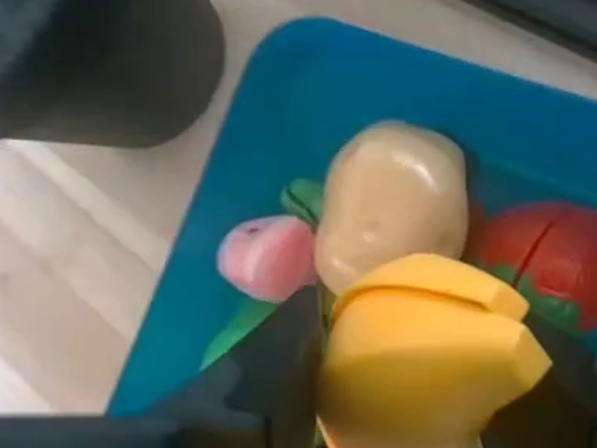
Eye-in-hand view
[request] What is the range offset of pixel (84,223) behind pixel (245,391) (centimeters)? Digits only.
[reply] 18.8
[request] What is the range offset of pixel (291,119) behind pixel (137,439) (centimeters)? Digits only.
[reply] 13.3
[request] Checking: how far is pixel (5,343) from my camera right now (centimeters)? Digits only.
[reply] 26.0
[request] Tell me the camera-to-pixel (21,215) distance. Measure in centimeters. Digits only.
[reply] 26.6
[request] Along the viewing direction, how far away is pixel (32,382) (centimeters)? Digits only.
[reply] 25.2
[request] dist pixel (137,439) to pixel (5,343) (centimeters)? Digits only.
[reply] 26.3
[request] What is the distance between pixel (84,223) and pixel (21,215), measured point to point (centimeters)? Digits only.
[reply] 3.9
